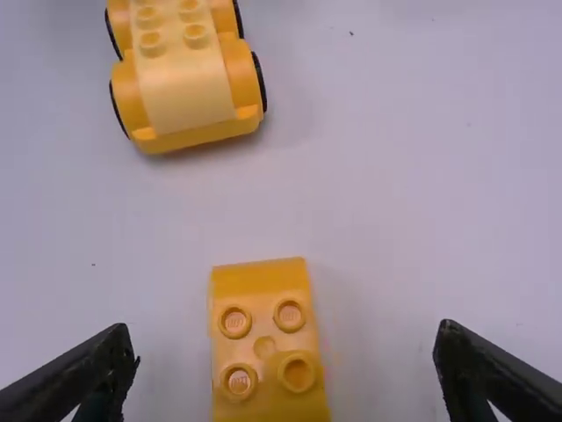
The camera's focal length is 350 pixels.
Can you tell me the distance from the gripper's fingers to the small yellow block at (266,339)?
Roughly 0.005 metres.
